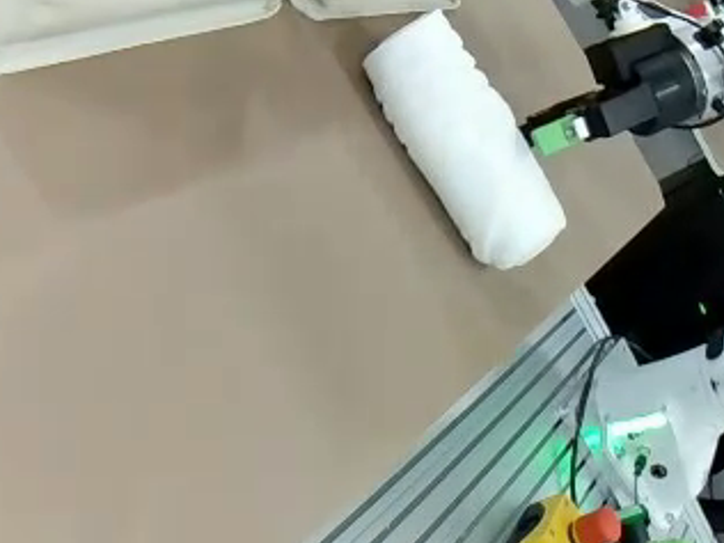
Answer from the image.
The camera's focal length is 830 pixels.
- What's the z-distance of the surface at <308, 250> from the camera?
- 55 centimetres
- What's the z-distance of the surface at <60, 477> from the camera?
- 36 centimetres
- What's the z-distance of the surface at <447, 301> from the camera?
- 64 centimetres
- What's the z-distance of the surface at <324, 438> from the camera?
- 49 centimetres
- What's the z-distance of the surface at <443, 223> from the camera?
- 67 centimetres
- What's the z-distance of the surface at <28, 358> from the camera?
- 38 centimetres
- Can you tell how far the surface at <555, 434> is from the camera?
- 94 centimetres
